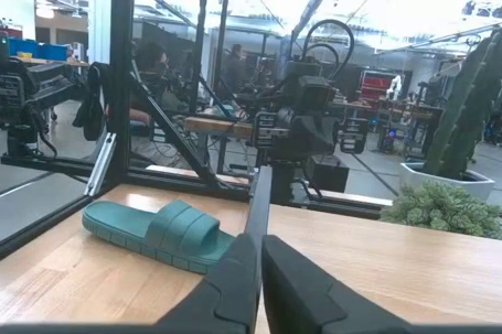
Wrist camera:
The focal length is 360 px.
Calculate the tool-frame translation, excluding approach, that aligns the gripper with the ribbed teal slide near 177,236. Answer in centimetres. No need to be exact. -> Left by 7 cm, then down by 16 cm.
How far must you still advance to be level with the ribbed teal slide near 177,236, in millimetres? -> 330 mm.
